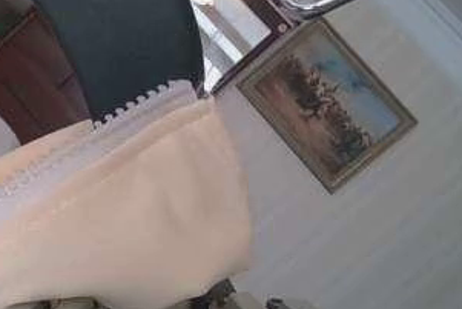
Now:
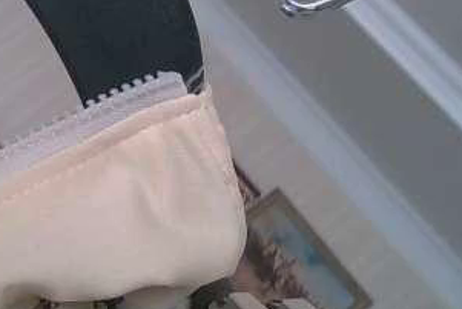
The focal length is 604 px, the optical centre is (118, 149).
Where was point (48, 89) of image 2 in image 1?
out of view
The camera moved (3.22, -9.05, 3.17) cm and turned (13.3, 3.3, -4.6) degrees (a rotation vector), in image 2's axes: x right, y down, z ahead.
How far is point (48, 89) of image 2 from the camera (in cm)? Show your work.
In image 1: out of view, so can't triangulate
Estimated depth ≈ 348.5 cm
